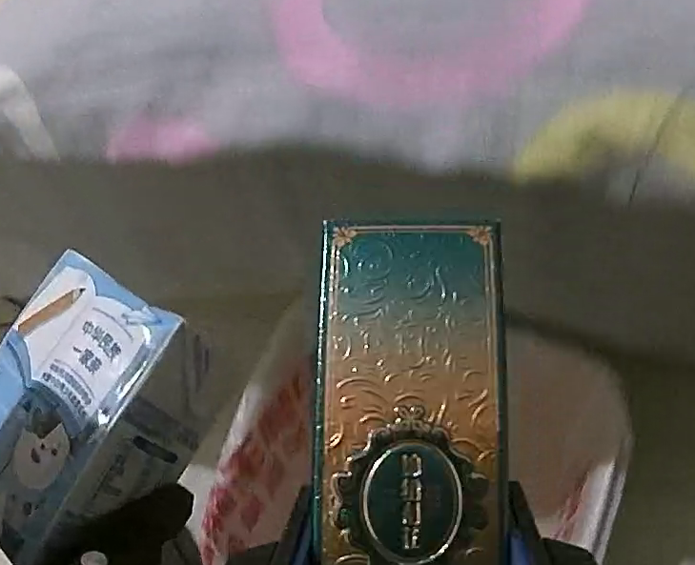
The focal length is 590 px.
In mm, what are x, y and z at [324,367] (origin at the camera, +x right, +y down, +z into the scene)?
(-4, 15, 107)

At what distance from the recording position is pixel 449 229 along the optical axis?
0.369 ft

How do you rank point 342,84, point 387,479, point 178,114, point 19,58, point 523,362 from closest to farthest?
point 387,479 → point 342,84 → point 178,114 → point 19,58 → point 523,362

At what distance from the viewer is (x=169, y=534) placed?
0.148m

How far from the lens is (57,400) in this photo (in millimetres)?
147

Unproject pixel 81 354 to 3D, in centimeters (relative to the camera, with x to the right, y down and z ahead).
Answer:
(-7.5, 1.8, 15.3)

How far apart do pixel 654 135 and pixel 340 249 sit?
9.9cm

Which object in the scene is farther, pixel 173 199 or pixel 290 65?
pixel 173 199

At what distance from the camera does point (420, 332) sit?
10.6cm

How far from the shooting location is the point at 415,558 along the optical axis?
9.2 centimetres

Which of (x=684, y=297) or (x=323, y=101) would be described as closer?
(x=323, y=101)

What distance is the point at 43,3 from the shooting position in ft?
0.770

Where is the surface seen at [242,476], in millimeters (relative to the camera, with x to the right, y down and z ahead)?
(-69, 122, 358)

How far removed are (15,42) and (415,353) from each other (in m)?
0.244

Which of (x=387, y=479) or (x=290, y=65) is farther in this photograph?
(x=290, y=65)

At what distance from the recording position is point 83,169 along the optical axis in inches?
8.84

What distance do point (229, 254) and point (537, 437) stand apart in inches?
11.76

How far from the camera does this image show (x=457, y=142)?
0.159 m

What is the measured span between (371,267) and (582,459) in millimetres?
319

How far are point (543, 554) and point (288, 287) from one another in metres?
0.322

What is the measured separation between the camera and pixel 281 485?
0.401m

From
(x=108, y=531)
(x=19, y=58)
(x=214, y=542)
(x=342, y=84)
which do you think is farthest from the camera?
(x=214, y=542)

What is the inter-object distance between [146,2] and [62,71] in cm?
4.3
